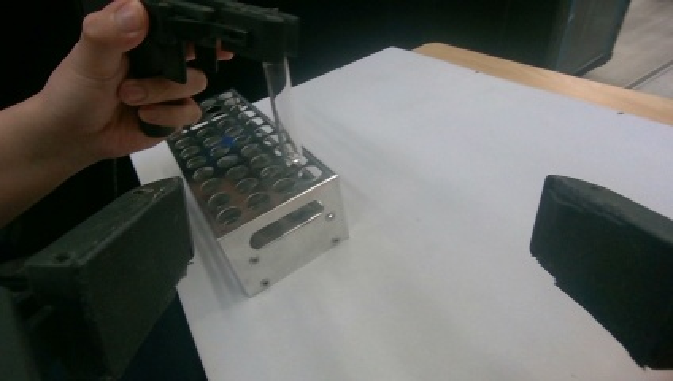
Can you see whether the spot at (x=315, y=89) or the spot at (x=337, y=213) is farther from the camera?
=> The spot at (x=315, y=89)
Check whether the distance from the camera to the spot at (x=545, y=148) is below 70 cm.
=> Yes
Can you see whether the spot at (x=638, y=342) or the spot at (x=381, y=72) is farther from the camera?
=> The spot at (x=381, y=72)
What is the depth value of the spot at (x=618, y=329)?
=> Roughly 7.0 cm
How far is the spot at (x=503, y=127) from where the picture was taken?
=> Roughly 40.7 cm
